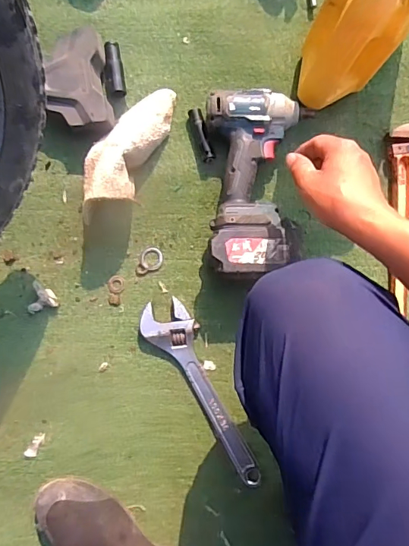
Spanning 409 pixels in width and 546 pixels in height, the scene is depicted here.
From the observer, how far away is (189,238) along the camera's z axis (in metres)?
0.641

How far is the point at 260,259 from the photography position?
55.8cm

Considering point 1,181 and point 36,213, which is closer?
point 1,181

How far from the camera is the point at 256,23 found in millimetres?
651

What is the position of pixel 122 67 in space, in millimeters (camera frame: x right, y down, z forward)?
(-121, -301, 636)

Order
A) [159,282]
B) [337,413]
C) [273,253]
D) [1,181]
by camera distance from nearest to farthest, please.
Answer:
[337,413]
[1,181]
[273,253]
[159,282]

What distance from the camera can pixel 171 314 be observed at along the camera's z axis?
628mm

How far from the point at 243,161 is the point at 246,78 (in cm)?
15.3

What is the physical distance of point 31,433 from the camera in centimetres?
63.9

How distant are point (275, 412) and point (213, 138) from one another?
404mm

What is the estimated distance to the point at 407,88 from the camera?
665 millimetres

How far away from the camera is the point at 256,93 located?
23.21 inches

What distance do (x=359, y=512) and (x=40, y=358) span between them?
0.468 m

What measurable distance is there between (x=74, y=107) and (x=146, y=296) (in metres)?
0.280

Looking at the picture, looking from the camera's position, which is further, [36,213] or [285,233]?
[36,213]

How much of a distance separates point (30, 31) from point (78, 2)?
0.311 m

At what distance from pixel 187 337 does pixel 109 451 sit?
0.649 ft

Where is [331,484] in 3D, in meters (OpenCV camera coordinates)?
(0.101, 0.167, 0.351)

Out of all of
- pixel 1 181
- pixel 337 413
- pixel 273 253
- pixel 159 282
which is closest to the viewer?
pixel 337 413

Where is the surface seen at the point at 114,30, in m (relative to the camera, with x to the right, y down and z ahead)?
(-0.135, -0.364, 0.648)

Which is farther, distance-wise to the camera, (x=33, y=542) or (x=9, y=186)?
(x=33, y=542)

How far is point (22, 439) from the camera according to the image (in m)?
0.636

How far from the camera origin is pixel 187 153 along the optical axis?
2.104 feet
